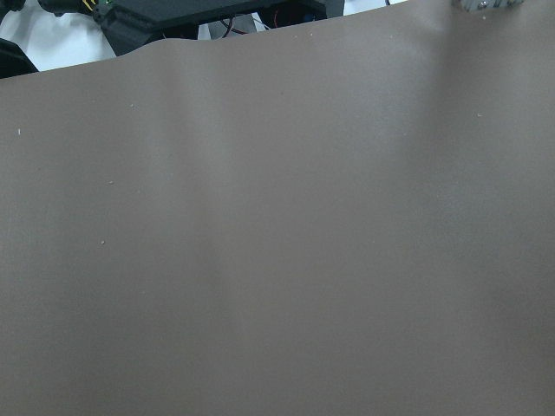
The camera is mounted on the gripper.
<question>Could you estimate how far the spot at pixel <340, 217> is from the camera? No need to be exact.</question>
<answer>35 centimetres</answer>
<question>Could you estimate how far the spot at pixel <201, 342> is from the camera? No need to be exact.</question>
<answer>31 centimetres</answer>
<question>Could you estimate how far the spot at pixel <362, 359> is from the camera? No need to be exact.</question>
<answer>30 centimetres</answer>
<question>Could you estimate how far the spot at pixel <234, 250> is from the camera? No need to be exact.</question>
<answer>34 centimetres</answer>
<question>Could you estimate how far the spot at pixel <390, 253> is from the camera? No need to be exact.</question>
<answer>33 centimetres</answer>
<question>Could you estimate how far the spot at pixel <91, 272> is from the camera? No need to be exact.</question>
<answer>33 centimetres</answer>
